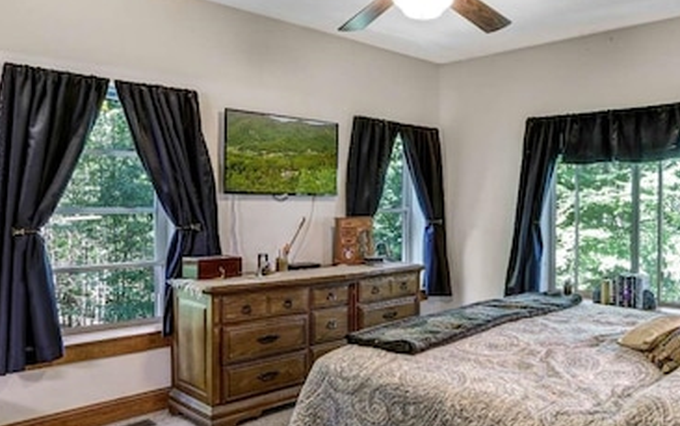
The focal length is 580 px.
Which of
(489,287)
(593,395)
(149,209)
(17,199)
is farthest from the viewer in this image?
(489,287)

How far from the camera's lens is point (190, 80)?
164 inches

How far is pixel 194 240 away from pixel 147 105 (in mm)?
905

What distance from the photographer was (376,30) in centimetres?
478

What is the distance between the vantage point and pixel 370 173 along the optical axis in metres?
5.01

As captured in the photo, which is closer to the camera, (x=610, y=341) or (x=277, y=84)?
(x=610, y=341)

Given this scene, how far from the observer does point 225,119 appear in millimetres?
4265

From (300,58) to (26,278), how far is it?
241 centimetres

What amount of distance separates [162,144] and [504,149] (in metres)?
2.80

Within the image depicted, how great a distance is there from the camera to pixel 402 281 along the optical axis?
4610 mm

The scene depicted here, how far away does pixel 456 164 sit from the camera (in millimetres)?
5464

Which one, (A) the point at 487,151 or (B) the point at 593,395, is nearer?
(B) the point at 593,395

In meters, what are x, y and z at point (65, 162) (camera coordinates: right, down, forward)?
(-1.53, -0.28, 3.62)

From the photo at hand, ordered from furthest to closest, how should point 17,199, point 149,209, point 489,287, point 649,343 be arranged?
point 489,287 → point 149,209 → point 17,199 → point 649,343

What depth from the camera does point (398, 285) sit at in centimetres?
459

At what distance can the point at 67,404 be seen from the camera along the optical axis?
3.71 meters

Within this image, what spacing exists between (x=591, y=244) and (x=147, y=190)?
131 inches

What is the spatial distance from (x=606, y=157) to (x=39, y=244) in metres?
3.81

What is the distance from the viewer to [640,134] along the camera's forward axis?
4057 millimetres

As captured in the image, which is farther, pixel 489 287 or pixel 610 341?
pixel 489 287

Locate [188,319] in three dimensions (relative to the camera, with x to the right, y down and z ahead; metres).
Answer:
(-0.92, 0.67, 3.84)

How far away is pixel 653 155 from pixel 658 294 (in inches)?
41.0

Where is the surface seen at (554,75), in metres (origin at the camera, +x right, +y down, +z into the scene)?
(1.79, -1.15, 4.68)
